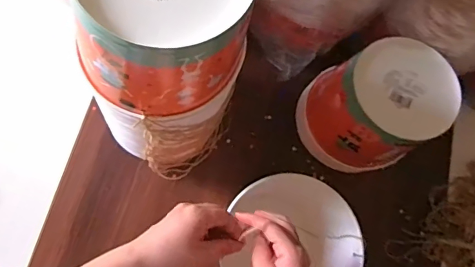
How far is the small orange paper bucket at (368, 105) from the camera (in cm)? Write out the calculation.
Opposite edges: (306, 148), (450, 64)
Physical span ≈ 22.7 cm
Apparent span = √((450 − 306)² + (148 − 64)²) = 167 px
Focal length ≈ 430 px
Depth = focal length × physical span / apparent span = 430 × 22.7 / 167 = 58.4 cm
